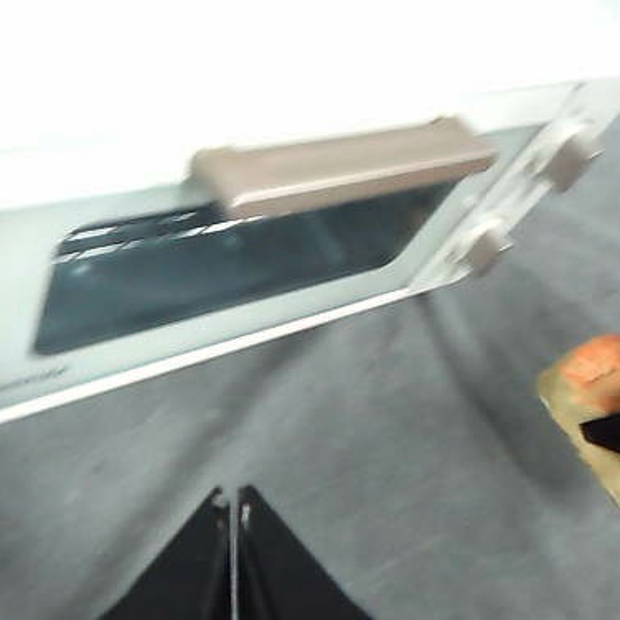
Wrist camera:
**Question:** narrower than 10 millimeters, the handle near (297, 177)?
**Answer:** No

